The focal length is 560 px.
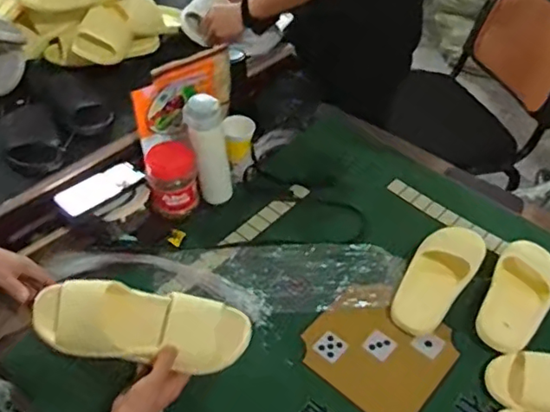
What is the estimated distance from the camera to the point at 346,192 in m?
1.113

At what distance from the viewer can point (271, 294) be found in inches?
37.19

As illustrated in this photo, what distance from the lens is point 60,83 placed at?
3.555ft

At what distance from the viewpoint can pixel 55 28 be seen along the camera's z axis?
115.0 cm

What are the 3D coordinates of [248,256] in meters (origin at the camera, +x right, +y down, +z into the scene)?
(-0.048, 0.091, 1.009)

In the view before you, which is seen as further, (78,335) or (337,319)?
(337,319)

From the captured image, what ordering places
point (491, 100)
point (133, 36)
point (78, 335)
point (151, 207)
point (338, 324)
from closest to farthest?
point (78, 335), point (338, 324), point (151, 207), point (133, 36), point (491, 100)

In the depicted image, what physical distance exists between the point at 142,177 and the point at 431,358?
592 millimetres

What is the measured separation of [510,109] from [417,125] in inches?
20.57

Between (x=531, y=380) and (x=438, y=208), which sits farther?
(x=438, y=208)

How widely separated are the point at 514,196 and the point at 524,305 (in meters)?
0.302

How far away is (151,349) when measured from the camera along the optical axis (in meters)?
0.782

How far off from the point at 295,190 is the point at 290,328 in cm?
30.7

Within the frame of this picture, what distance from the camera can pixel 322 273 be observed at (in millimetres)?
973

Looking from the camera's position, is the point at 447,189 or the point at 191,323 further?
the point at 447,189

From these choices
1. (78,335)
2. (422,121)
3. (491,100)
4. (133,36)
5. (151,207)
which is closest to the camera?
(78,335)

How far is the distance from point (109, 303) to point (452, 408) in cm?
51.1

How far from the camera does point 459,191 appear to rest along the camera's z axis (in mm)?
1129

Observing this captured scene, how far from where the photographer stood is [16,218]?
0.966m

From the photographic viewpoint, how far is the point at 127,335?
2.539 ft

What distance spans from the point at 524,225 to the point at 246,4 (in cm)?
69.9

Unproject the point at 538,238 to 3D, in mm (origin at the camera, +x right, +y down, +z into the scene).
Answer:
(484, 60, 1036)

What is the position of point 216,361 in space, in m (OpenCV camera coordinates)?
(-0.082, 0.219, 0.792)
